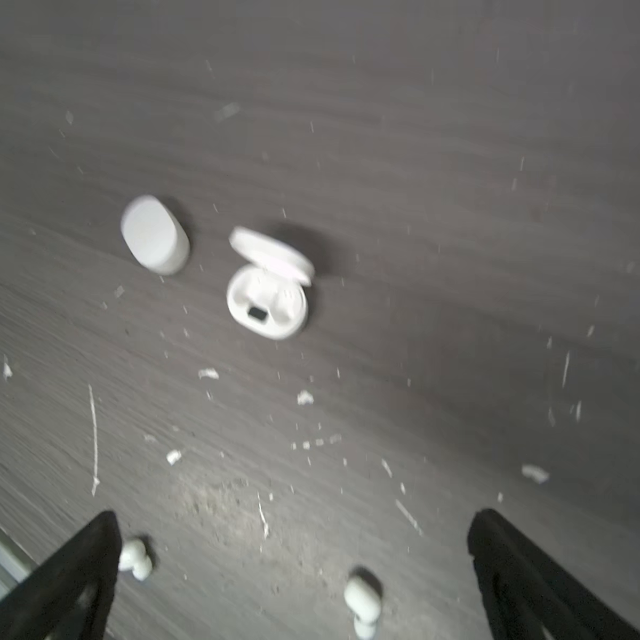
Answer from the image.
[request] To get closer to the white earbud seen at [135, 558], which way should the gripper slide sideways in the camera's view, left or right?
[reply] left
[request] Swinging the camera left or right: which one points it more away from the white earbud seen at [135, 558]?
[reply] right
